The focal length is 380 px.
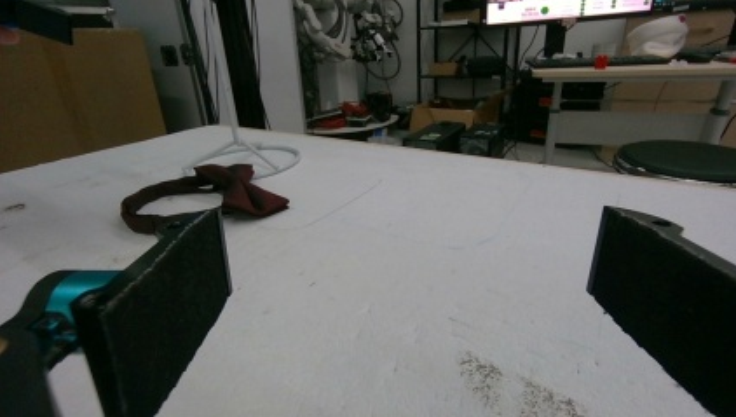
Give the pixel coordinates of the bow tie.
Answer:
[234, 189]

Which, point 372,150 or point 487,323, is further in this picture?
point 372,150

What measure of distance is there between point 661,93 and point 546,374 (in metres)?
2.333

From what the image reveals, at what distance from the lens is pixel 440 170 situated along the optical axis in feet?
1.322

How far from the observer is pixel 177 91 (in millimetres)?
1776

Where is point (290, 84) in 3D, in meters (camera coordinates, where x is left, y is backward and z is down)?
(0.405, -1.977, -0.648)

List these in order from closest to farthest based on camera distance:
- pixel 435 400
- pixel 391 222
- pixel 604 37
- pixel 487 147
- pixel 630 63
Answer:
pixel 435 400, pixel 391 222, pixel 630 63, pixel 487 147, pixel 604 37

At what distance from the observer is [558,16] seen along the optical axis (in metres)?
1.468

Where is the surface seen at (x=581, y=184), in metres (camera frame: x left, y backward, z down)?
(-0.196, -0.347, -0.022)

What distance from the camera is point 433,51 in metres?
3.094

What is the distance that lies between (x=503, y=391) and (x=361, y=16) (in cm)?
287.5

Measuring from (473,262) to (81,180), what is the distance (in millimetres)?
461

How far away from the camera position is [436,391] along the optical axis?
15.6 cm

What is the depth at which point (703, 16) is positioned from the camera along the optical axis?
1.478 meters

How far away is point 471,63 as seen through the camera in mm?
2802

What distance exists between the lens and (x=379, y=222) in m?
0.300

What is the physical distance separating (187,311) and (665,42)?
5.970ft

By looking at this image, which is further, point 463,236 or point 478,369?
point 463,236
